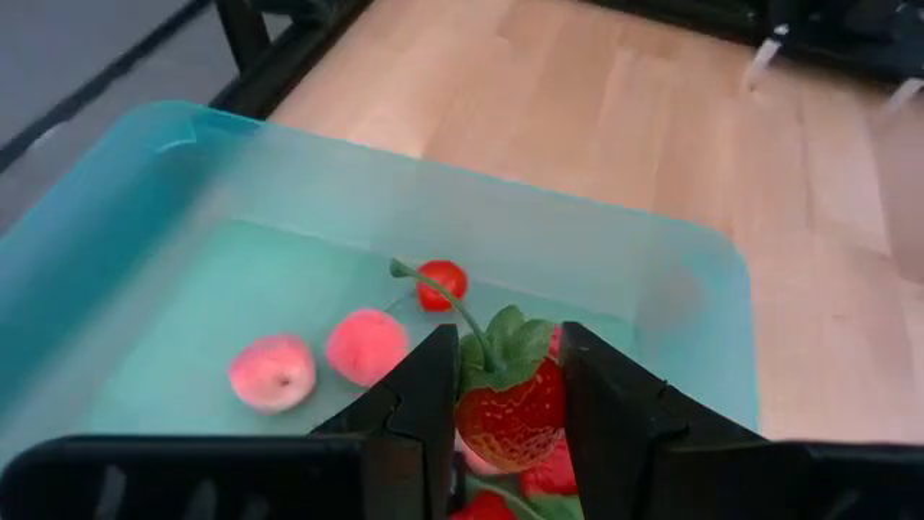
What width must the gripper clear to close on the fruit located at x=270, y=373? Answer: About 0.032 m across.
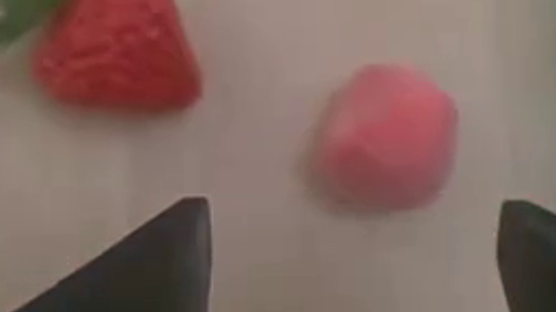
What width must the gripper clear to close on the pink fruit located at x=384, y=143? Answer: About 0.029 m across.
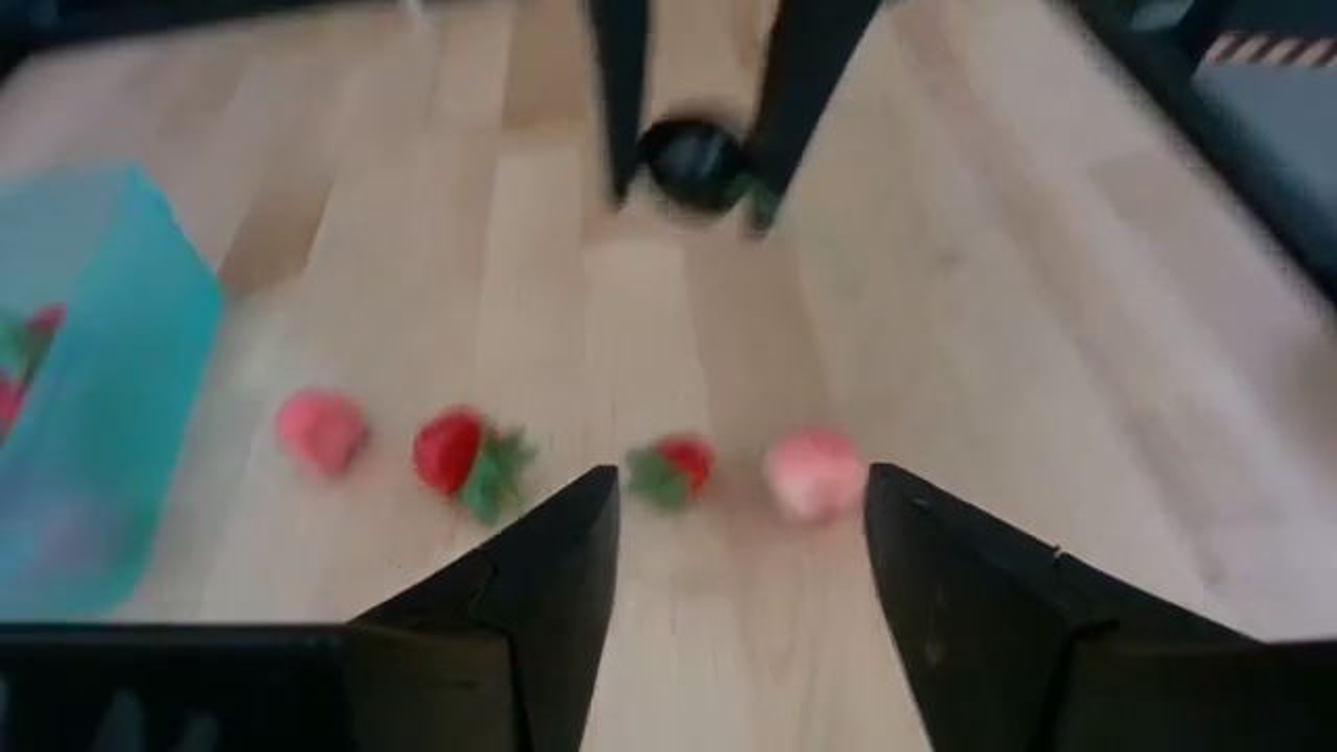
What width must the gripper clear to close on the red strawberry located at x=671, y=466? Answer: About 0.027 m across.
